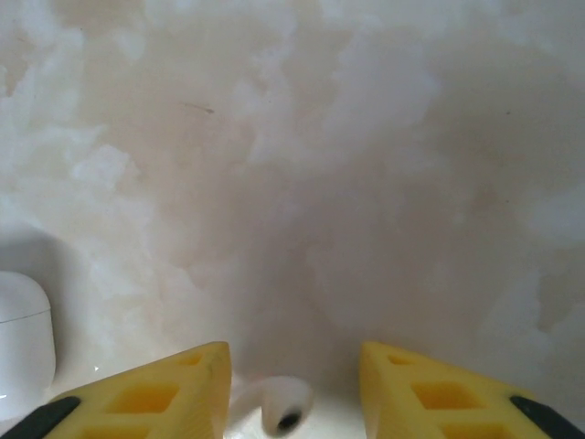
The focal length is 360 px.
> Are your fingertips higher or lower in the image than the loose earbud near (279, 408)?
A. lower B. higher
B
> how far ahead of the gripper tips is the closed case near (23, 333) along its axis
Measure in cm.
1.0 centimeters
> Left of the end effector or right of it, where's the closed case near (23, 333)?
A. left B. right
A
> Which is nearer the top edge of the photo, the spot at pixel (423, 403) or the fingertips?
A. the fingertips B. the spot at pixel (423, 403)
A
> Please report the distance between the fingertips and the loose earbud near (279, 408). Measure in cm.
1.7 centimeters
